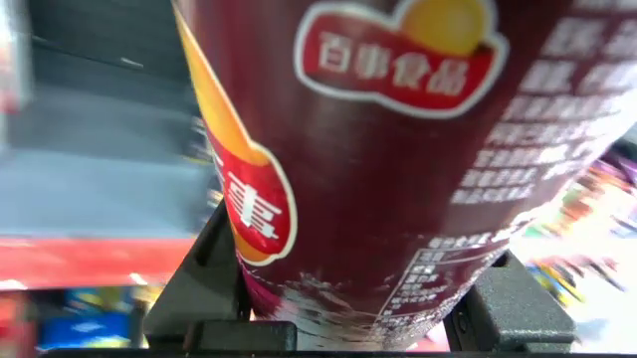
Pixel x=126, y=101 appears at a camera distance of 49cm.
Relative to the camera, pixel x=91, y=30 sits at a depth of 43cm.
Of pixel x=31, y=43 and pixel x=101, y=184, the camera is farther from pixel x=31, y=43.
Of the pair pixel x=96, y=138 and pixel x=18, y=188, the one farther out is pixel x=96, y=138.
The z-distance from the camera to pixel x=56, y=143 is 37cm.
